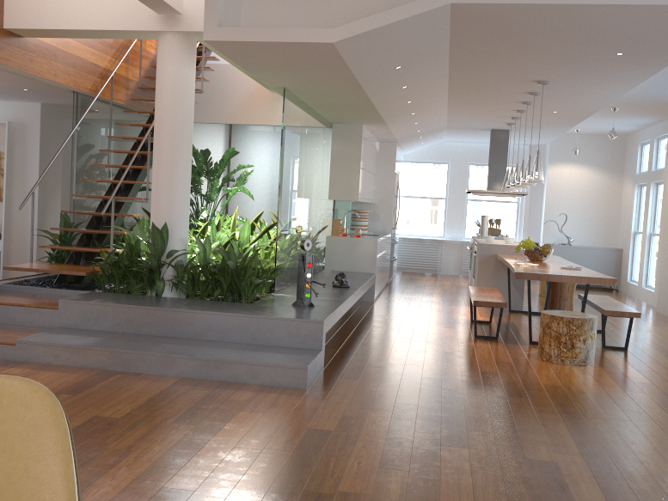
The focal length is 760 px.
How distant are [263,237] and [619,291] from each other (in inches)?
306

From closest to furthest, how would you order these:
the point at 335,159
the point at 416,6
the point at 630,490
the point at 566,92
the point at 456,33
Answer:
the point at 630,490, the point at 416,6, the point at 456,33, the point at 566,92, the point at 335,159

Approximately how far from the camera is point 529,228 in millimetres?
14430

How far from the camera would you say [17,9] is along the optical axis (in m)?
6.43

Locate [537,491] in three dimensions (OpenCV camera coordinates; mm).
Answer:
(904, 1070, 3413)

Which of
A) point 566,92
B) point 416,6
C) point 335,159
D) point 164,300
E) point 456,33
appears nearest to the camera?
point 416,6

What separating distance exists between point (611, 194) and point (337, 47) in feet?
32.6

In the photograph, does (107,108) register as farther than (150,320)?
Yes

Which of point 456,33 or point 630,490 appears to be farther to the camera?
point 456,33

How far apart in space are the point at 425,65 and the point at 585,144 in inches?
318

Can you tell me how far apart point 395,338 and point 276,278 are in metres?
1.26

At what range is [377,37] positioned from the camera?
5.16 m

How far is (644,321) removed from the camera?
9.45 meters

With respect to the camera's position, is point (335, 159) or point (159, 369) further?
point (335, 159)

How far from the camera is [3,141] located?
9872 millimetres

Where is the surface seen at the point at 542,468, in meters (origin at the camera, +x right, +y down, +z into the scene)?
(1.01, 1.06, 3.72)

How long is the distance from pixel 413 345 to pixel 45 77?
429cm

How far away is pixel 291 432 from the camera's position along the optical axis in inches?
159

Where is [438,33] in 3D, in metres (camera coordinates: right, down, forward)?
(0.75, -1.57, 5.57)

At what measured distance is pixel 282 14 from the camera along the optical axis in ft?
16.8

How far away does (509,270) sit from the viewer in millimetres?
9572

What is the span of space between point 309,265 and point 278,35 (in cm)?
198

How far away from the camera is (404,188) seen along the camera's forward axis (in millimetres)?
14951
